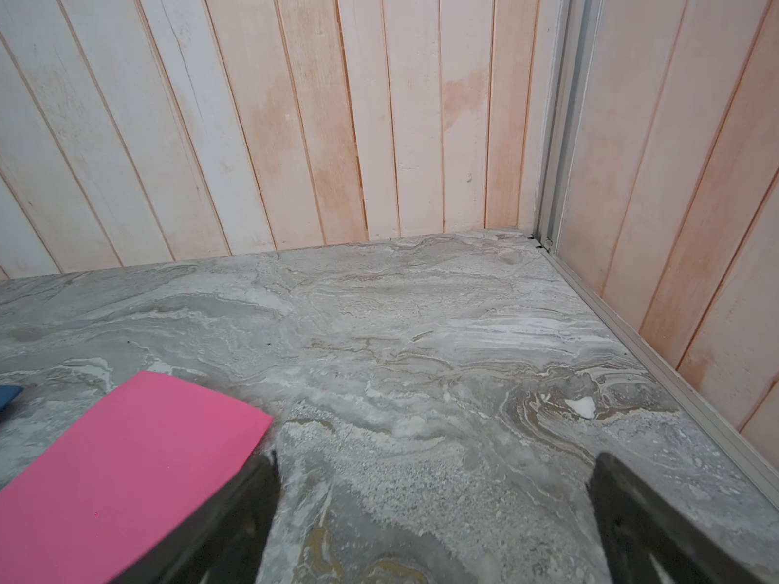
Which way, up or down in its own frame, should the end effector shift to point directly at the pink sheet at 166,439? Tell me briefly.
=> Move down.
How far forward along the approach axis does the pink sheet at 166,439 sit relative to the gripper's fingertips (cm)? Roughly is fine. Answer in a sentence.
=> Along the gripper's pointing direction, the pink sheet at 166,439 lies ahead of the fingertips by 10 centimetres.
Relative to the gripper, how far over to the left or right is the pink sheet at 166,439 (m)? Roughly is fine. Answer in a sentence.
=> Centering the tool tip on the pink sheet at 166,439 calls for a sideways translation of 0.20 metres left.
